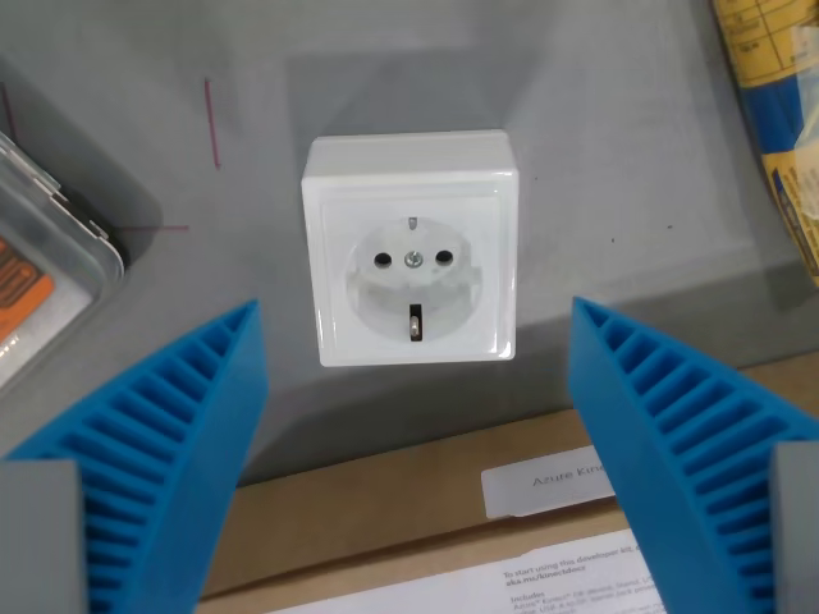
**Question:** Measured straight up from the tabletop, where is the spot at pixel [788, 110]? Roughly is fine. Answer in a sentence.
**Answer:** The spot at pixel [788, 110] is 3 cm above the tabletop.

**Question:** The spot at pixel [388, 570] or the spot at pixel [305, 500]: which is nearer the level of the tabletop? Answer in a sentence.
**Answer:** Of the spot at pixel [388, 570] and the spot at pixel [305, 500], the spot at pixel [305, 500] is lower.

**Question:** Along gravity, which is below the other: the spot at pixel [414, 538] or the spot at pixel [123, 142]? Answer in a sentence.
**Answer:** Of the spot at pixel [414, 538] and the spot at pixel [123, 142], the spot at pixel [123, 142] is lower.

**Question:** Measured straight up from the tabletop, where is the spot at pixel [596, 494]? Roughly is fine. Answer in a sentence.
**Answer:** Measured up from the tabletop, the spot at pixel [596, 494] is at 6 cm.

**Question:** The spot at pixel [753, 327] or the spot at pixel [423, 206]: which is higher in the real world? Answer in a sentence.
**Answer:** The one that's higher is the spot at pixel [423, 206].

